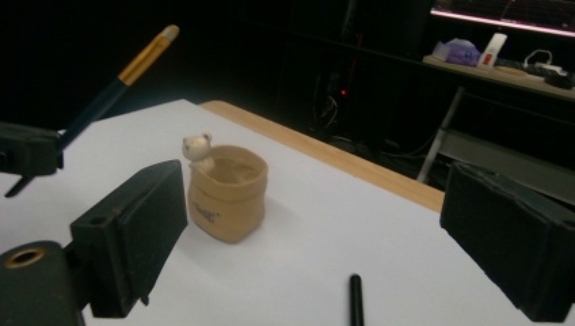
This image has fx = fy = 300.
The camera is 23.5 cm above the table.
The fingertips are 17.3 cm off the table.
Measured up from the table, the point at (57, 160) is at 12.7 cm.
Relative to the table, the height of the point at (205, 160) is 8.1 cm.
